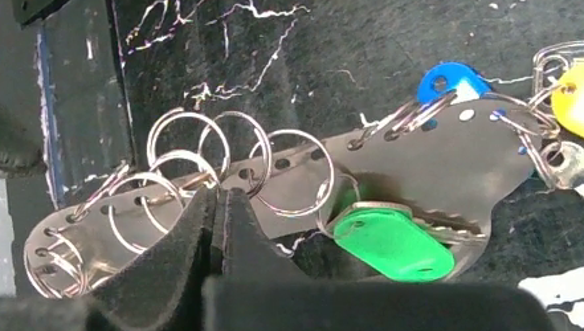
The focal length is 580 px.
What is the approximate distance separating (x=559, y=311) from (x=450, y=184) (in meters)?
0.053

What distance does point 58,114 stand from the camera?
0.339 m

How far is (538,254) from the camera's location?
7.41 inches

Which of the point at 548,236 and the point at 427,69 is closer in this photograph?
the point at 548,236

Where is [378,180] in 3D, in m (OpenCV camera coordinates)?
(0.025, 0.004, 0.173)

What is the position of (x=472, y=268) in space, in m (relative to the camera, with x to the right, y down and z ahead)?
(0.060, 0.034, 0.199)

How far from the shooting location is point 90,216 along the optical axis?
0.161 metres

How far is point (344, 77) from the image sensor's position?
0.743 ft

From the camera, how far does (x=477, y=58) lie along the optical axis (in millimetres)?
198

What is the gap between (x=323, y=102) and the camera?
0.761 ft

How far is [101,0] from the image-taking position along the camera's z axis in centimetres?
31.8

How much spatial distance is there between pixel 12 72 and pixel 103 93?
3.79 inches

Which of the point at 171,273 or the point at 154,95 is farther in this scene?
the point at 154,95

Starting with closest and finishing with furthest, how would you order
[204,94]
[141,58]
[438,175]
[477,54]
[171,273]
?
[171,273], [438,175], [477,54], [204,94], [141,58]

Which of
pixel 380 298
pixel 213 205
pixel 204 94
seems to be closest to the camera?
pixel 380 298

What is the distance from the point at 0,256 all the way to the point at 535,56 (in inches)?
13.29

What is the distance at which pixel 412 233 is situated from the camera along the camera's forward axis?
168mm

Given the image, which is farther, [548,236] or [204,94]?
[204,94]

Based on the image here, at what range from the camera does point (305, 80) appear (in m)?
0.237

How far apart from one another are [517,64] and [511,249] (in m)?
0.060

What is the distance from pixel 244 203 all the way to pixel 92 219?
56mm

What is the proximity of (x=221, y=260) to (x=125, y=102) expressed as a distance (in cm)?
22.7

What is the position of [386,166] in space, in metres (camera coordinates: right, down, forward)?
(0.028, 0.000, 0.174)
